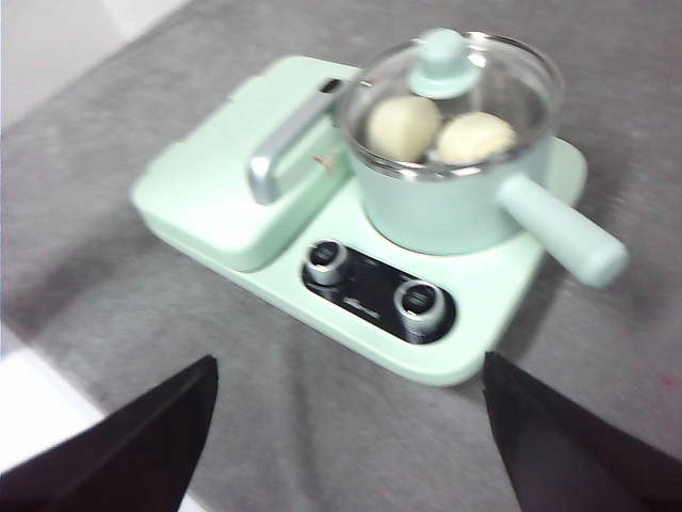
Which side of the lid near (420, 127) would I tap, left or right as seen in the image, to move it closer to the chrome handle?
Right
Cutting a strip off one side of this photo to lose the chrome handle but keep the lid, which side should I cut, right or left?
Left
